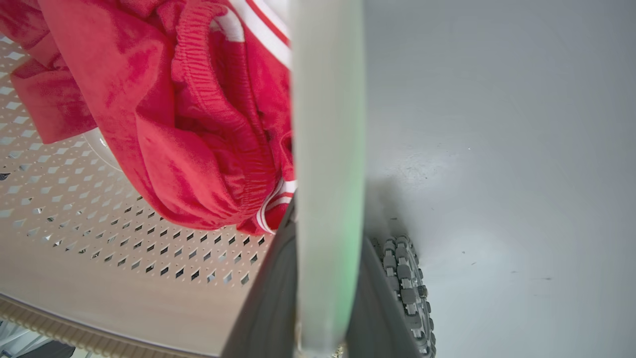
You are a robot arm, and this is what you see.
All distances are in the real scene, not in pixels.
Prompt: How far do you reckon pixel [266, 144] is from pixel [251, 100]?
Response: ~2.9cm

Prompt: Quick one: depth of pixel [44, 211]?
Response: ~19.8cm

Prompt: Straight-line distance, pixel [248, 180] to pixel [148, 30]?
Response: ~10.3cm

Prompt: how much deeper in the frame is pixel [248, 180] than pixel [168, 149]
Response: ~2.1cm

Prompt: In this picture, how far from the camera is pixel [148, 30]?
Response: ~13.9cm

